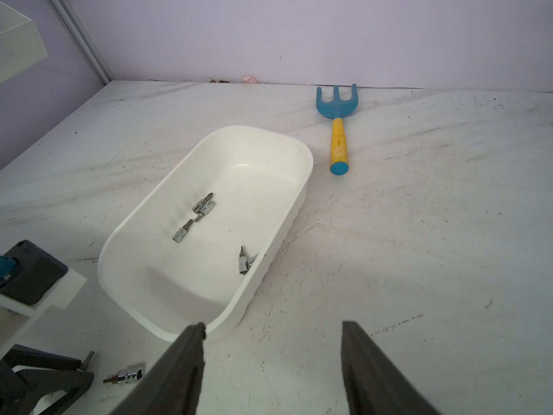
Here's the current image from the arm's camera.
Query: Which is closest to the camera between the blue-and-yellow rake at [336, 118] and the storage box at [295, 150]?
Result: The storage box.
Query: Estimate depth: the point at [126, 149]. Round it.
Result: 18in.
Query: If you stretched a string from the storage box at [295, 150] straight to the point at [543, 17], how long would it be? Round it.
Result: 15in.
Query: Range to the point at [367, 331]? Round it.
Result: 9in.
Query: What is the distance between the camera and the point at [134, 359]? Round it.
Result: 9in.
Query: depth from camera for the point at [469, 16]
Round it.
Result: 14in.
Query: Checking: how far is the point at [543, 17] from my camera right now? Round it.
Result: 13in.
Query: Work out how far the point at [452, 66] is from the camera's viewpoint. Round it.
Result: 16in.
